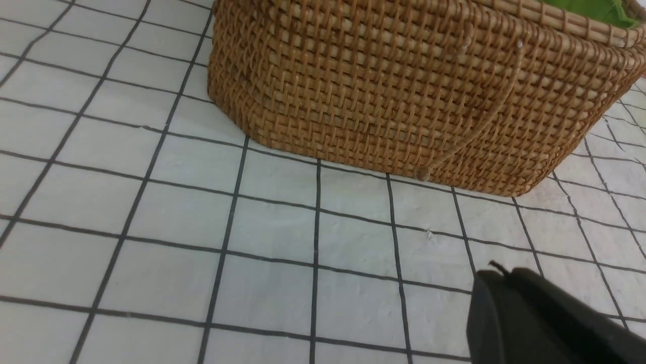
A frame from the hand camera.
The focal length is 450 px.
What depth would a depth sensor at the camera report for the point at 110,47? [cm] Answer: 33
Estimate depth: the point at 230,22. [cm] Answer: 26
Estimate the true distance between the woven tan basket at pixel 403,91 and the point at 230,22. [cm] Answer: 11
